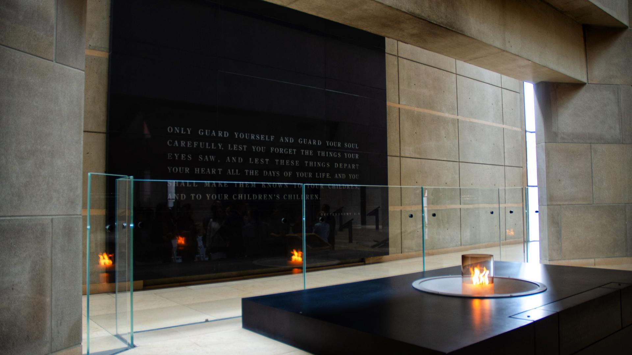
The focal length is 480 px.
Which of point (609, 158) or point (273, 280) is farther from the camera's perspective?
point (609, 158)

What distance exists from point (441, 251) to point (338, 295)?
511 centimetres

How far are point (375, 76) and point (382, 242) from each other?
467 centimetres

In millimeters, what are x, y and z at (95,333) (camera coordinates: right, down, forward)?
(-2087, 1476, 4527)

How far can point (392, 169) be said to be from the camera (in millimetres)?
11516

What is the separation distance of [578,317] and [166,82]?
21.3 feet

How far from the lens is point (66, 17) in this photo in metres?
3.87

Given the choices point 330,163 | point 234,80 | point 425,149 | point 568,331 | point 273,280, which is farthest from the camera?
point 425,149

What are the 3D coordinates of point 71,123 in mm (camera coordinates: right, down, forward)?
(-1964, -435, 3842)

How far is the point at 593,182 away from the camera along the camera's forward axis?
386 inches

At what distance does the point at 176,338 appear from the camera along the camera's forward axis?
4820mm

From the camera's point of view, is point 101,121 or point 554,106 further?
point 554,106

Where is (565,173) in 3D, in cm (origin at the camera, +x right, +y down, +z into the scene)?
(511, -9, 979)

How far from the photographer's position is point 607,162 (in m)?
9.88

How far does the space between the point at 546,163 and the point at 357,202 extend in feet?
14.6

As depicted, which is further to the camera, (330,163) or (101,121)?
(330,163)

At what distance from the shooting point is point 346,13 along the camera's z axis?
637 centimetres

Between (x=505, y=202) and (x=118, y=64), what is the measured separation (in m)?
7.78

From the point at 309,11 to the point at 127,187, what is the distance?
3.27 metres

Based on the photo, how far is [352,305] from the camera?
4461 mm

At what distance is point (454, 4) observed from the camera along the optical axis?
7039mm

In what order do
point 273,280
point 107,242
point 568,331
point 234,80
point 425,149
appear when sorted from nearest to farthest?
1. point 568,331
2. point 107,242
3. point 273,280
4. point 234,80
5. point 425,149

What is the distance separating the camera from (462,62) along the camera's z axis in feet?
44.3
